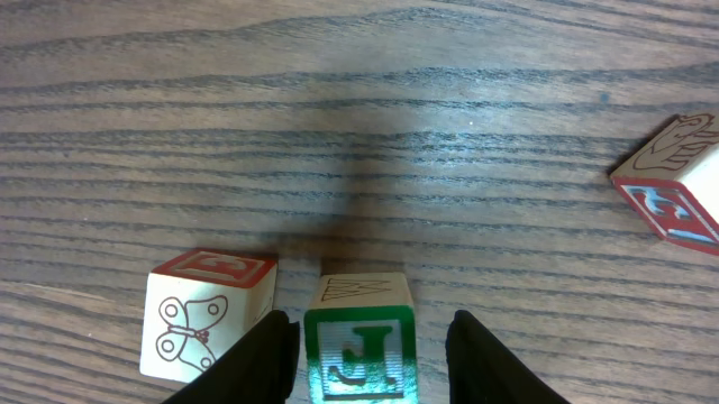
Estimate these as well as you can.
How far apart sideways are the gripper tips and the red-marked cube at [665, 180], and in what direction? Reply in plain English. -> Centering the tool tip on the red-marked cube at [665, 180] calls for a sideways translation of 3.2 in to the right.
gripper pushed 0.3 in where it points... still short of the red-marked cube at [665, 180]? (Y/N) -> Y
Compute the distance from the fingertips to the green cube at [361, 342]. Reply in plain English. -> The gap between the jaw tips and the green cube at [361, 342] is about 0.2 in.
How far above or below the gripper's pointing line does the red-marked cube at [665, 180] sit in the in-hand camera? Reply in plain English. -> From the hand camera's perspective, the red-marked cube at [665, 180] is offset from the gripper centerline by 1.4 in up.
